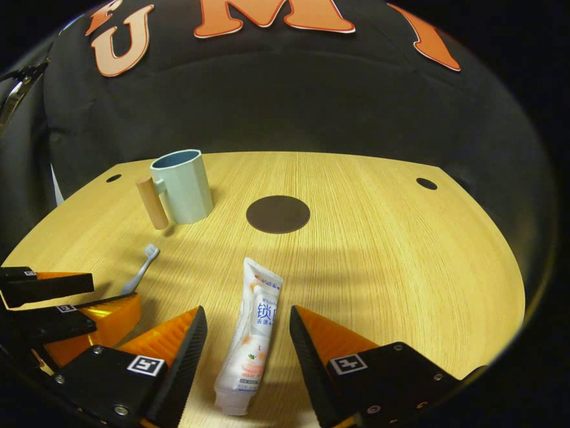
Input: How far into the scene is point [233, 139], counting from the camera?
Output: ~50.4cm
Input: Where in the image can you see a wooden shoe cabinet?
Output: I don't see any wooden shoe cabinet in this image.
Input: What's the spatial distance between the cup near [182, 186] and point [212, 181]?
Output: ~15.9cm
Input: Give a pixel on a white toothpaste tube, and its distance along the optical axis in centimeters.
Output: [253, 334], 12.9cm
